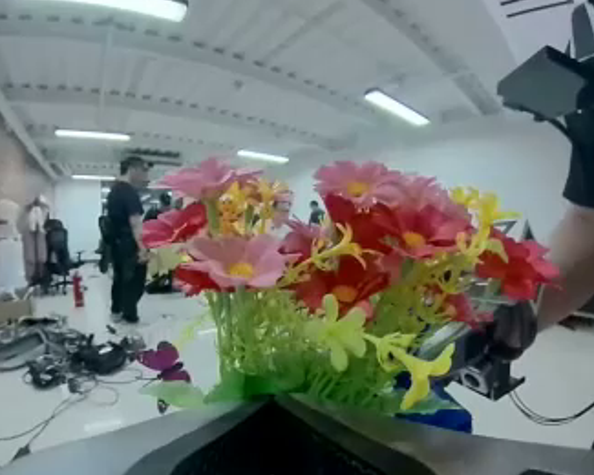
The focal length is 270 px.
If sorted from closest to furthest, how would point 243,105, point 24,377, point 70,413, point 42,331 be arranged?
point 70,413 < point 24,377 < point 42,331 < point 243,105

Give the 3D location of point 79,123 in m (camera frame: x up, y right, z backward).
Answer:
(1.979, -3.503, -3.654)

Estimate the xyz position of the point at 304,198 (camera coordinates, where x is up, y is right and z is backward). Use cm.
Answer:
(75.3, 14.5, -531.6)

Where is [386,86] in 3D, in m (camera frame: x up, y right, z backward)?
(2.022, 1.214, -3.487)

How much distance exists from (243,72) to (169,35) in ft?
3.00

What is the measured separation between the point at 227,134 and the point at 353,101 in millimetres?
2245

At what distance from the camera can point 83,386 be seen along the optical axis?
3.938ft

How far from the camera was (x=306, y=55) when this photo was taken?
113.30 inches

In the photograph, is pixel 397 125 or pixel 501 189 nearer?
pixel 501 189

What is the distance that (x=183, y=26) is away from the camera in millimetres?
2213

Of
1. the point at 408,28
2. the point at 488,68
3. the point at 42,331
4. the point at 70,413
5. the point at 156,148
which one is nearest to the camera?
the point at 70,413

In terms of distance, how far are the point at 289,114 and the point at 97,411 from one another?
456.1cm

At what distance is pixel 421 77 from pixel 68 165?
225.68 inches

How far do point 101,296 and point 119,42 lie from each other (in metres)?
3.09

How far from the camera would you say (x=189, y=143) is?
4.85 metres

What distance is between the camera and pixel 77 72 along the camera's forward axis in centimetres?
251.6

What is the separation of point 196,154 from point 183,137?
387mm

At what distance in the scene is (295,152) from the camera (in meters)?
5.51

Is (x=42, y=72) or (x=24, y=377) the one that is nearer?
(x=24, y=377)

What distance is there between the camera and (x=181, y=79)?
314.9cm

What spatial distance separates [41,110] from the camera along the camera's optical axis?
2.96m

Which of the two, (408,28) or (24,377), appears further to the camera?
(408,28)

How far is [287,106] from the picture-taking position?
4183 millimetres
